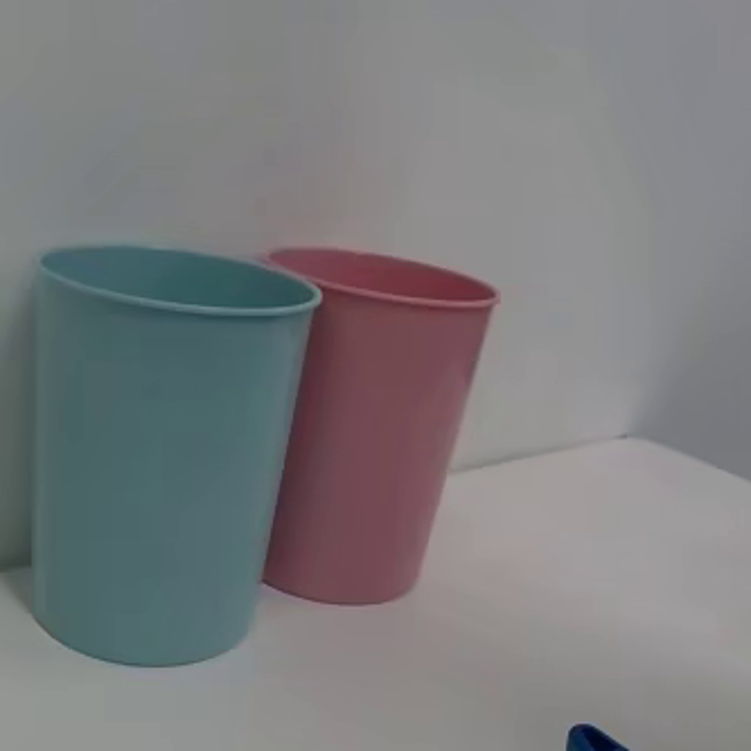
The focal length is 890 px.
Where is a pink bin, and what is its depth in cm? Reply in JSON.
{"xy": [389, 373], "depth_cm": 56.1}
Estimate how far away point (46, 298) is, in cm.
47.0
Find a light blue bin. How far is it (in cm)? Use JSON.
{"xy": [163, 418], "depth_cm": 46.8}
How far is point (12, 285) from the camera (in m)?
0.54
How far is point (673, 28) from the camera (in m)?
0.81
